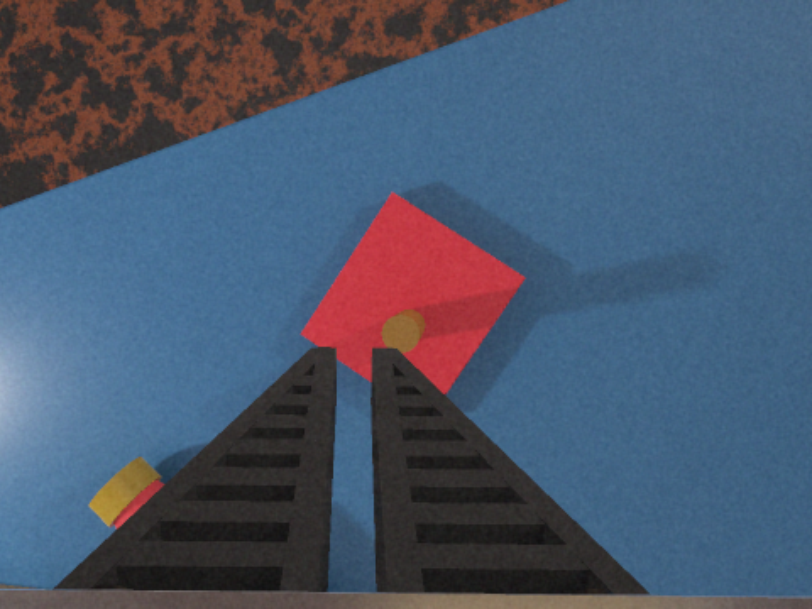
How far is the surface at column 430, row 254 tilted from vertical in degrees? 90°
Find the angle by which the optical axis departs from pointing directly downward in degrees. 5°
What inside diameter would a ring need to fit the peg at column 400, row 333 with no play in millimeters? 14 mm
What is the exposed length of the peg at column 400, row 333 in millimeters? 46 mm
